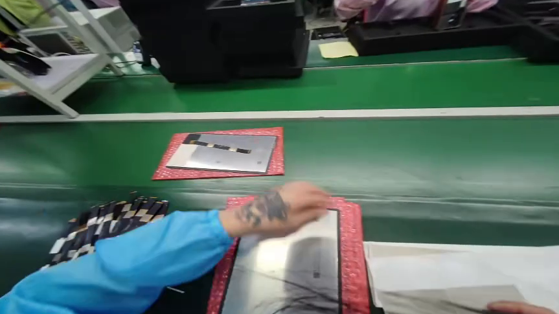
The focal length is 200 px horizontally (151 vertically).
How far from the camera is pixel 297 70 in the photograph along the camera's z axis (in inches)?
28.01

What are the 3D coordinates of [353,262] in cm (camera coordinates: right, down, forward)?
(10.2, 19.2, 25.4)

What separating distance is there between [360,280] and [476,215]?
245 millimetres

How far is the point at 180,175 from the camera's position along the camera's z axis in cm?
44.0

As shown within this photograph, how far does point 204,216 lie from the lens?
0.216 m

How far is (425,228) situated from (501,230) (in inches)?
4.53

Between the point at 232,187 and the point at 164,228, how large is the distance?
21.0cm

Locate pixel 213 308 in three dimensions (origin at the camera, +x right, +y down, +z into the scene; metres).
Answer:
(-0.084, 0.256, 0.222)

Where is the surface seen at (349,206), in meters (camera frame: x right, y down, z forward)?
(0.112, 0.107, 0.315)

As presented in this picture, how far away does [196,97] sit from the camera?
0.785 m

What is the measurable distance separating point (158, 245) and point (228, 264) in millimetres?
129

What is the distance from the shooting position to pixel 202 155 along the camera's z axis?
481 millimetres

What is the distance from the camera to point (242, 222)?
0.211 m

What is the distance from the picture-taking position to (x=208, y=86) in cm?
78.4

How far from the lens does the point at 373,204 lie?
340mm

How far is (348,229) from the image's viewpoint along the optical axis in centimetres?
28.6
